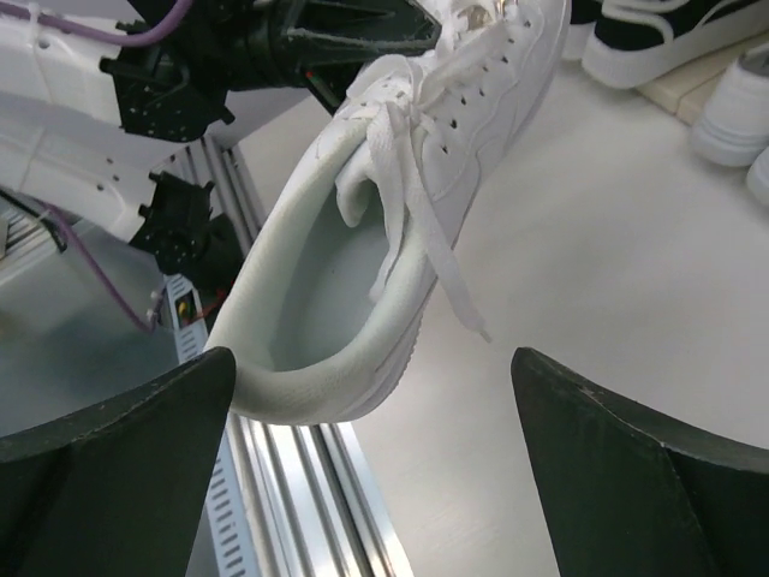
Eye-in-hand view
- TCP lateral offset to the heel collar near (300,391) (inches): 0.9 left
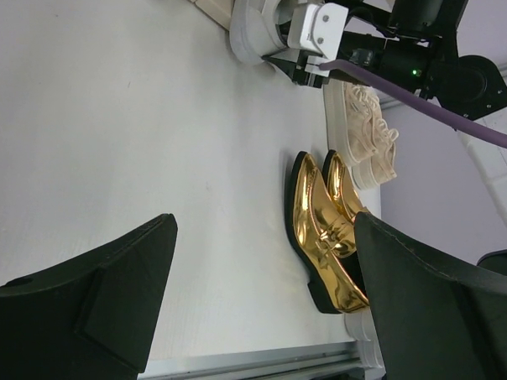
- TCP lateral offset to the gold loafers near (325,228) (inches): 3.9 right
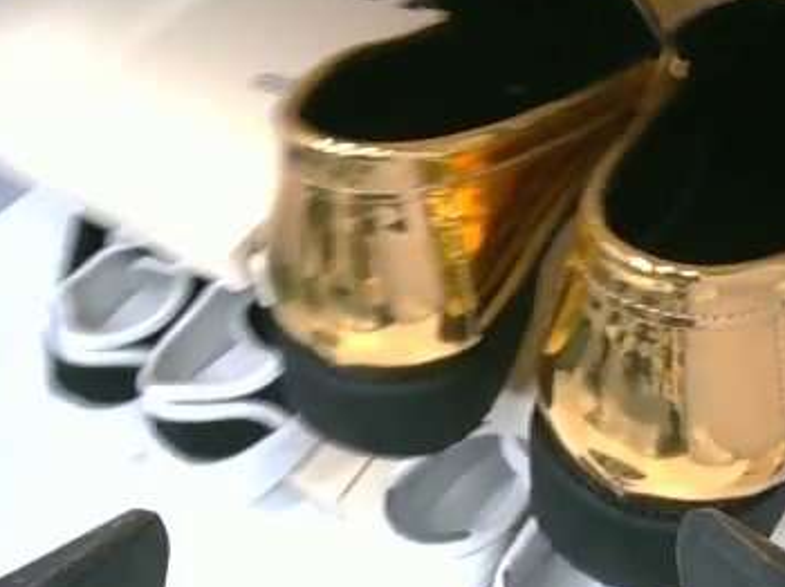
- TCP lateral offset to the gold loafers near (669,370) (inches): 2.1 right
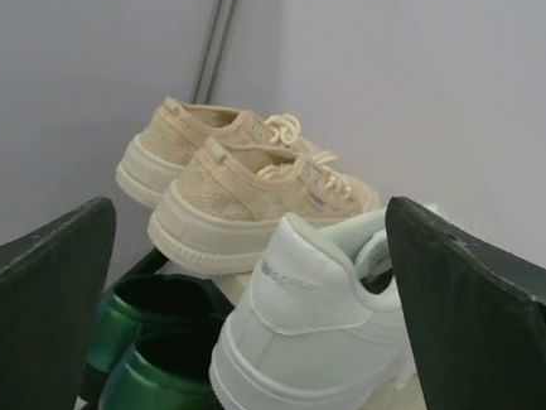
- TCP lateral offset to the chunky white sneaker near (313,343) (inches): 1.1 right
